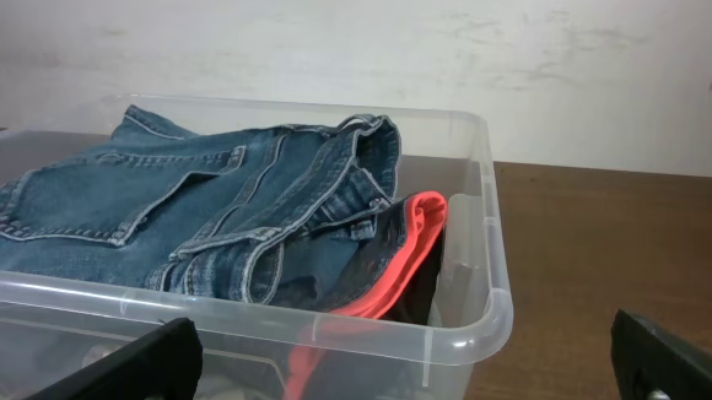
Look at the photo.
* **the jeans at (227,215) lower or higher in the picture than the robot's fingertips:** higher
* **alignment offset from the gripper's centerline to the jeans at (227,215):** 0.105 meters left, 0.048 meters down
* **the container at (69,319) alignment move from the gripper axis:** 0.136 meters left, 0.047 meters down
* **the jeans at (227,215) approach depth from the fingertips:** 0.155 meters
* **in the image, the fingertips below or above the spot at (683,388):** above
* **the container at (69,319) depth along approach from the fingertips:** 0.057 meters
